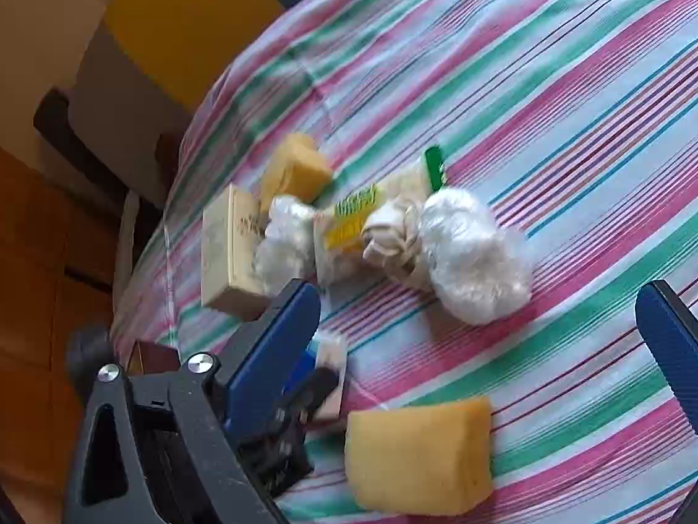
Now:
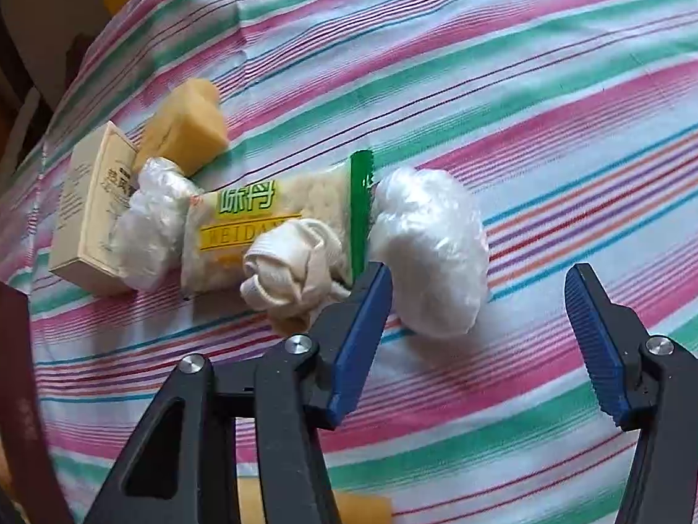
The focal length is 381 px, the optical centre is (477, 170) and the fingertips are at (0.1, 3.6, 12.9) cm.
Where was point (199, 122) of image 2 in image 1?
[306, 163]
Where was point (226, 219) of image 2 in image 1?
[344, 221]
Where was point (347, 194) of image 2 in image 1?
[427, 179]
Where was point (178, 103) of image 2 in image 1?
[285, 154]
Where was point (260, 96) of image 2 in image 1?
[348, 132]
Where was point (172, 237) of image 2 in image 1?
[304, 250]
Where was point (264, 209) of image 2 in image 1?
[370, 205]
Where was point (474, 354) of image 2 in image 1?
[535, 270]
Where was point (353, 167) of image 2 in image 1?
[428, 161]
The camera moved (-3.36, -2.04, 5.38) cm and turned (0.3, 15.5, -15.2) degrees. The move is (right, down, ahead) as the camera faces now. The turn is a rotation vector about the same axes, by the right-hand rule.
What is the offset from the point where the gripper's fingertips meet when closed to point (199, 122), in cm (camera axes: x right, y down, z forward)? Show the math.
Match in image 1: (306, 163)
Lens distortion: too large to triangulate
Depth ≈ 17.6 cm
Right of the camera ≈ -16.1 cm
Down from the camera ≈ -2.8 cm
From the fingertips = (right, down, depth) - fingertips = (-16.1, -2.8, 17.6) - (0.1, 3.6, 12.9) = (-16.2, -6.4, 4.7) cm
If I closed now, would that point be between the fingertips? no
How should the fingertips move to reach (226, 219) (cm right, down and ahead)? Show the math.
Match in image 1: (344, 221)
Lens distortion: too large to triangulate
Depth ≈ 14.6 cm
Right of the camera ≈ -11.5 cm
Down from the camera ≈ 2.2 cm
From the fingertips = (right, down, depth) - fingertips = (-11.5, 2.2, 14.6) - (0.1, 3.6, 12.9) = (-11.6, -1.4, 1.7) cm
If I closed now, would that point be between the fingertips? no
